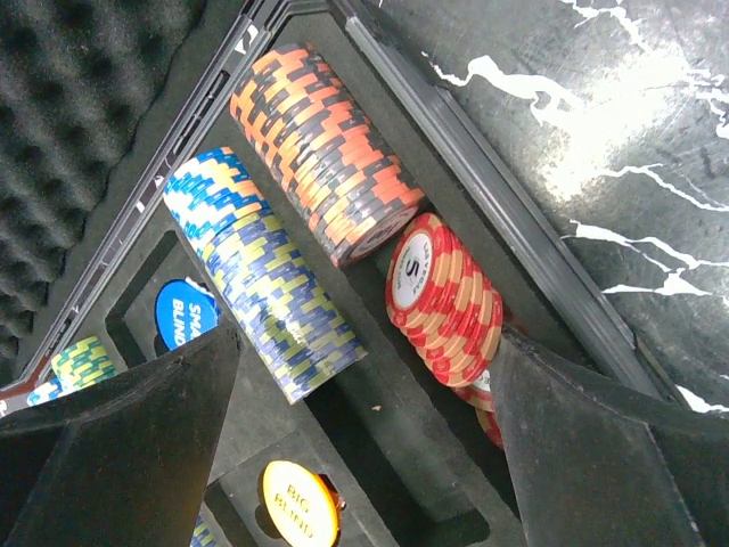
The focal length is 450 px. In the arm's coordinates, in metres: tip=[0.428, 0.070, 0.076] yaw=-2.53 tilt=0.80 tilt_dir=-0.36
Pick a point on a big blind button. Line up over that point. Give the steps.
Big blind button: pixel (299, 501)
Going straight down, the gripper lands at: (372, 330)
Gap right in the image: about -0.048 m
Gap up in the image: about -0.101 m
Image right, in the arm's axes = (cos(yaw), sin(yaw)) = (cos(-2.53), sin(-2.53)) = (-0.819, -0.574)
Image up, in the arm's axes = (-sin(yaw), cos(yaw)) = (0.574, -0.819)
Move = gap right * image right + gap up * image up = -0.048 * (-0.819, -0.574) + (-0.101) * (0.574, -0.819) = (-0.019, 0.110) m
New position = tip + move = (0.428, 0.070) + (-0.019, 0.110) = (0.409, 0.180) m
Length of the move = sqrt((-0.019)^2 + 0.110^2) = 0.112 m
Lined up before the move (within 0.02 m)? 0.112 >= 0.02, so no
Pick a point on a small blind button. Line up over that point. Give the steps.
Small blind button: pixel (182, 313)
Going straight down, the gripper lands at: (372, 330)
Gap right in the image: about -0.122 m
Gap up in the image: about -0.018 m (measured parallel to the ground, though from here the point appears above the landing spot)
Image right, in the arm's axes = (cos(yaw), sin(yaw)) = (cos(-2.53), sin(-2.53)) = (-0.819, -0.574)
Image up, in the arm's axes = (-sin(yaw), cos(yaw)) = (0.574, -0.819)
Move = gap right * image right + gap up * image up = -0.122 * (-0.819, -0.574) + (-0.018) * (0.574, -0.819) = (0.090, 0.085) m
New position = tip + move = (0.428, 0.070) + (0.090, 0.085) = (0.518, 0.155) m
Length of the move = sqrt(0.090^2 + 0.085^2) = 0.124 m
Lined up before the move (within 0.02 m)? 0.124 >= 0.02, so no
